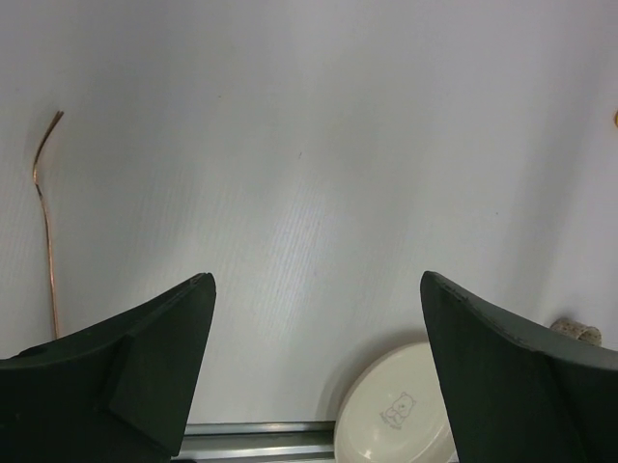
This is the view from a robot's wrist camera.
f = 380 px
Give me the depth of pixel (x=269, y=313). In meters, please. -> 0.368 meters.
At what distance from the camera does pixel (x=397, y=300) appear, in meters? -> 0.425 meters from the camera.
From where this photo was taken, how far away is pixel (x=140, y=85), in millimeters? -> Its depth is about 285 millimeters.
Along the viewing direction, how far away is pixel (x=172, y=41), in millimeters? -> Estimated at 287 millimeters.
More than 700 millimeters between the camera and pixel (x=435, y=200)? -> no
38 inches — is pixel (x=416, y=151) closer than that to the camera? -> yes
